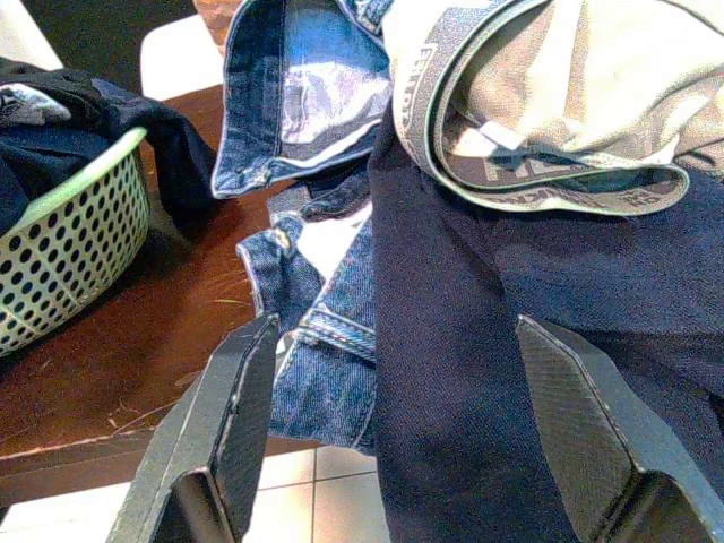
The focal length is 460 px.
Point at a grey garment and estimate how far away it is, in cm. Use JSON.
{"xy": [24, 104], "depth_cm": 25.1}
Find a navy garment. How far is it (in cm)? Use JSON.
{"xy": [635, 283], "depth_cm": 15.2}
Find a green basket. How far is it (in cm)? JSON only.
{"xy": [79, 234], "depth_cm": 28.2}
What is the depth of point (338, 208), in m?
0.26
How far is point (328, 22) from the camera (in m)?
0.27
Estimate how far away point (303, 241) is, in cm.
22.4
